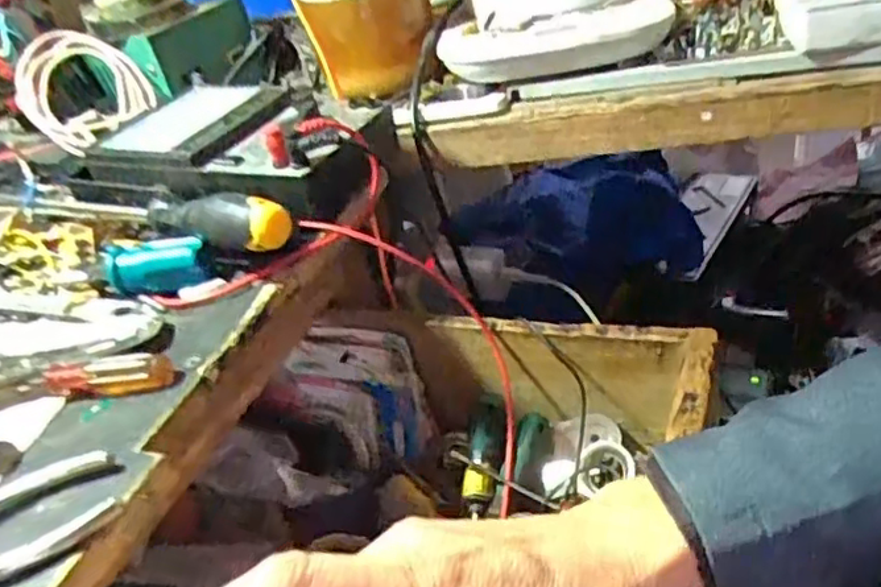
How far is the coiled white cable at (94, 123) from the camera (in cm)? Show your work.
Opposite edges: (32, 40), (115, 130)
True size ≈ 9.3 cm
Size in pixels = √((115 - 32)² + (130 - 40)²) = 122 px
Focal length ≈ 770 px
Depth = focal length · true size / size in pixels = 770 · 9.3 / 122 = 58.7 cm
